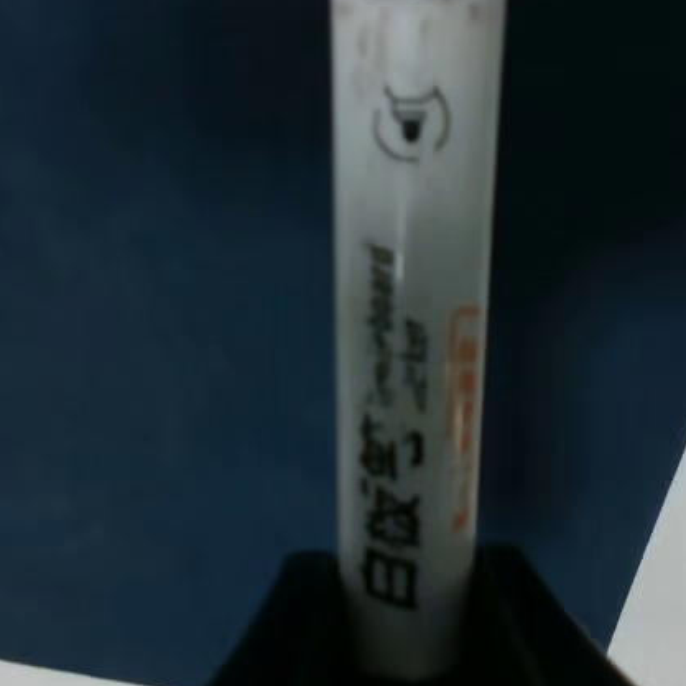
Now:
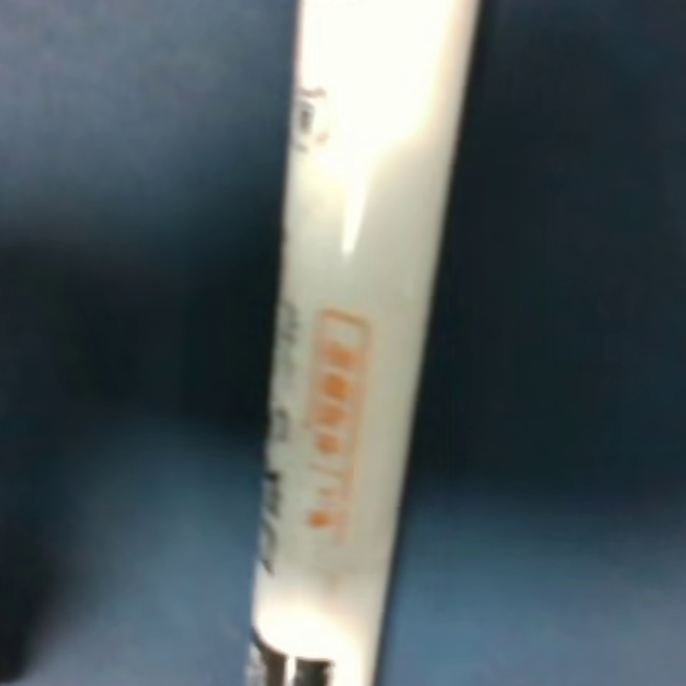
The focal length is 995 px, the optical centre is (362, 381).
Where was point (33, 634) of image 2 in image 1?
on the gripper
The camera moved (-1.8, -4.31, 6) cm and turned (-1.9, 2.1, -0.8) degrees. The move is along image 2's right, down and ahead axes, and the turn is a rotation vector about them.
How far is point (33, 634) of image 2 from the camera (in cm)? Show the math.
Match in image 1: it moves with the camera, so can't triangulate
Depth by eye ~ 10.1 cm
